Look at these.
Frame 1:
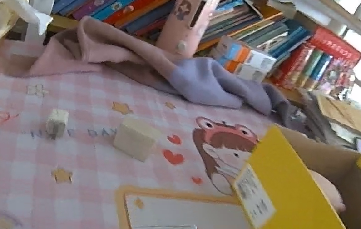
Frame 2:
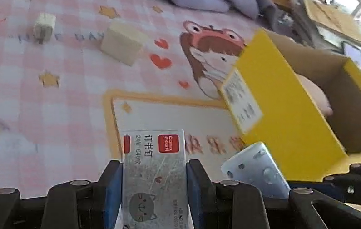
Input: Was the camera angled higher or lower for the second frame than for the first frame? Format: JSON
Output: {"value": "lower"}
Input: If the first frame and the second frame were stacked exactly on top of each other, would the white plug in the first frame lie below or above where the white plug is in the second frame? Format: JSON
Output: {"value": "below"}
